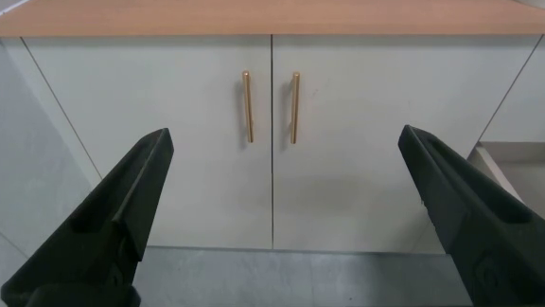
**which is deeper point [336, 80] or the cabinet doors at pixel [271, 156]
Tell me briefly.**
The cabinet doors at pixel [271, 156], by depth.

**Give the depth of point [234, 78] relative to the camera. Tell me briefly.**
About 54.7 centimetres.

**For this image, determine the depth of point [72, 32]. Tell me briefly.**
It's about 48.1 centimetres away.

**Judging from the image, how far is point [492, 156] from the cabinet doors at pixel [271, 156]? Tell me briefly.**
They're about 50.6 centimetres apart.

